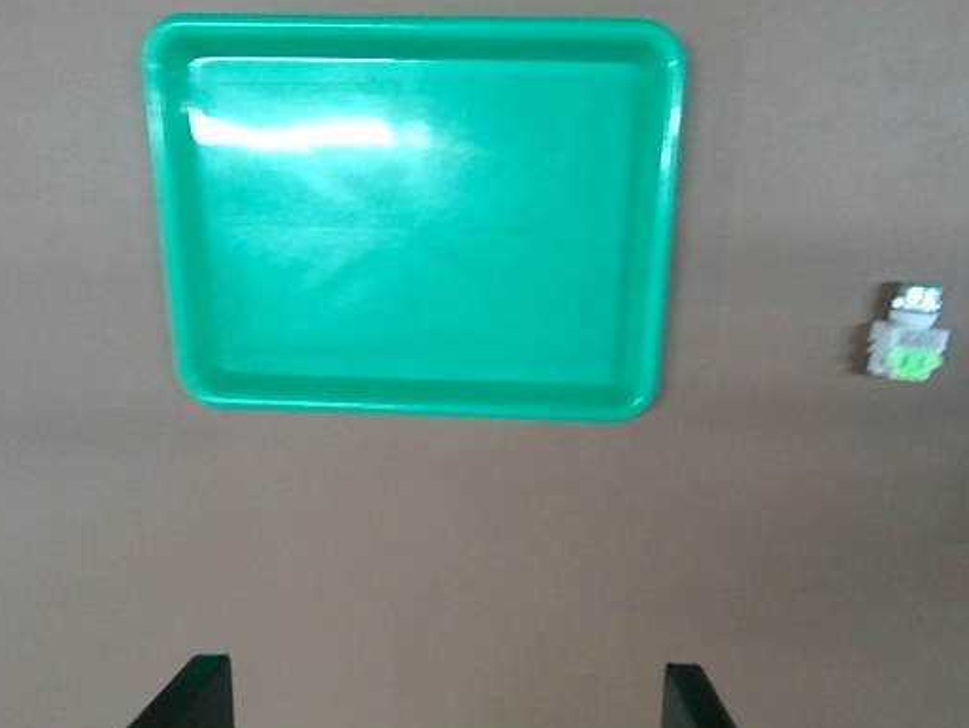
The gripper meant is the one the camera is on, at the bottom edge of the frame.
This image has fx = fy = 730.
The green tray at column 420, row 210: lateral and vertical shift needed to align the TCP?
1: 4.1 cm left, 17.9 cm down
2: 4.1 cm right, 17.9 cm down
3: 4.1 cm right, 17.9 cm up
4: 4.1 cm left, 17.9 cm up
4
What's the approach-axis offset to the green tray at column 420, row 210 from the fingertips?
1: 34.8 cm
2: 17.1 cm
3: 12.0 cm
4: 24.4 cm
1
